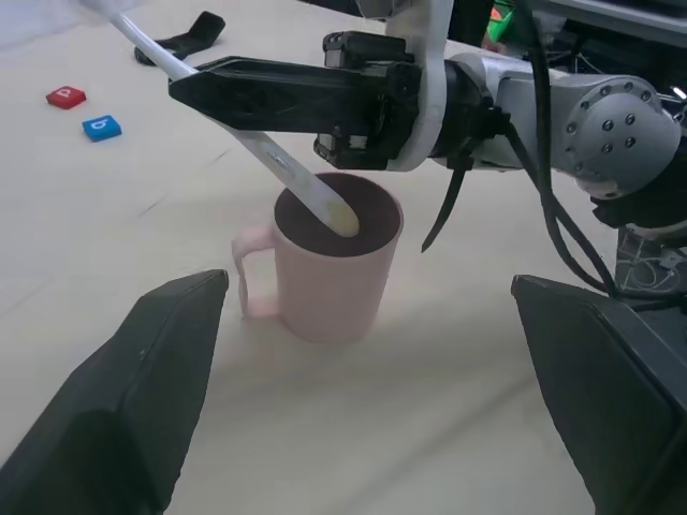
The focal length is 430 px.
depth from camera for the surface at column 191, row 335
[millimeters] 78 millimeters
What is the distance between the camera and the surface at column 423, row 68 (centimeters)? 18.7 centimeters
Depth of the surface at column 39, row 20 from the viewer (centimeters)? 55.5 centimeters
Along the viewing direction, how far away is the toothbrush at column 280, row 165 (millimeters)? 200 millimeters
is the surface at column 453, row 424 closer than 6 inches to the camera No
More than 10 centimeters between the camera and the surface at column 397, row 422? Yes
